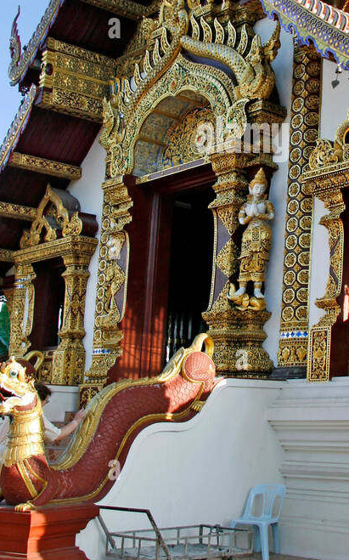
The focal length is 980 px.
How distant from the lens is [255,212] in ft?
23.2

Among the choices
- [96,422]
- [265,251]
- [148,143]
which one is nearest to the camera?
[96,422]

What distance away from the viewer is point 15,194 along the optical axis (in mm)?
9871

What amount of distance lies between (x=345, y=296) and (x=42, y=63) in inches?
154

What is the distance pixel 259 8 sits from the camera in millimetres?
7388

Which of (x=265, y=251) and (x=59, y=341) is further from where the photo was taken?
(x=59, y=341)

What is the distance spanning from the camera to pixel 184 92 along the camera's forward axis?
25.9 feet

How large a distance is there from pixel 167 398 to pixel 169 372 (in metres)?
0.20

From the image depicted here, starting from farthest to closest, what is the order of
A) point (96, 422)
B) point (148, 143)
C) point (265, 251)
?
point (148, 143)
point (265, 251)
point (96, 422)

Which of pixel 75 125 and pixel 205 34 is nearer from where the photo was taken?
pixel 205 34

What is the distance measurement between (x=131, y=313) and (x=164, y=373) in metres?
2.19

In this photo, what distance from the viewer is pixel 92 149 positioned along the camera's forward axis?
9554mm

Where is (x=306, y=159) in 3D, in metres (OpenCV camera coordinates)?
(0.95, -0.87, 6.99)

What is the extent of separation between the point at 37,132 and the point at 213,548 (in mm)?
4811

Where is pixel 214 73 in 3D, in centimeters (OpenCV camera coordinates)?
(31, -160, 750)

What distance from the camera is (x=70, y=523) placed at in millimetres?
5364

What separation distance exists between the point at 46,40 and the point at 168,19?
4.43ft

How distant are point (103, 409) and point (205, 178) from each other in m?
2.78

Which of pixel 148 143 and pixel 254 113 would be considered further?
pixel 148 143

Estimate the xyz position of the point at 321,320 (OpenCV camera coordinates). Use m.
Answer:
(0.99, 0.28, 6.65)

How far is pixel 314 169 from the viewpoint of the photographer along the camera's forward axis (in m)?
6.77

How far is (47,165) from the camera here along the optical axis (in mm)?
9458

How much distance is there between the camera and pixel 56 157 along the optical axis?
31.3ft
